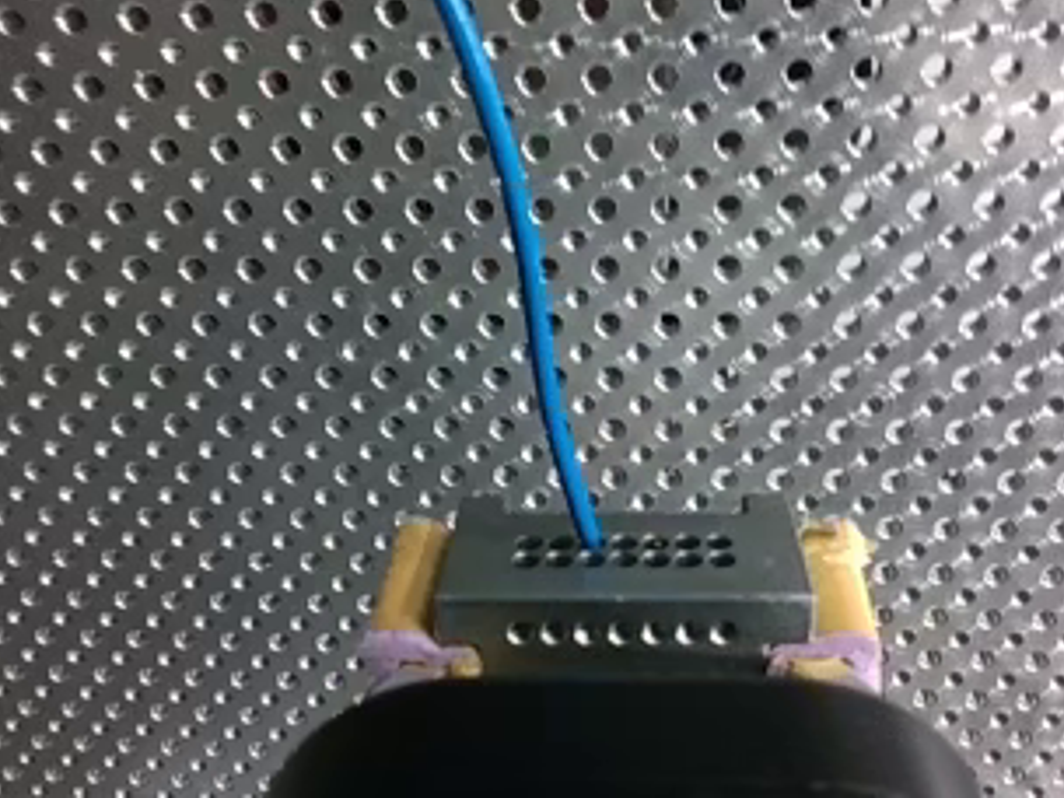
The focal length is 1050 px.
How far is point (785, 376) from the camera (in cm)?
36.4
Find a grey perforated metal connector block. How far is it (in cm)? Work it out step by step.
Pixel: (673, 603)
Opposite edges: (439, 588), (810, 588)
Apparent size = 810 − 439 = 371 px
Real size ≈ 3.9 cm
Depth = focal length × real size / apparent size = 1050 × 3.9 / 371 = 11.0 cm
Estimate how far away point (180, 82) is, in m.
0.328
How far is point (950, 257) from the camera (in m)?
0.335
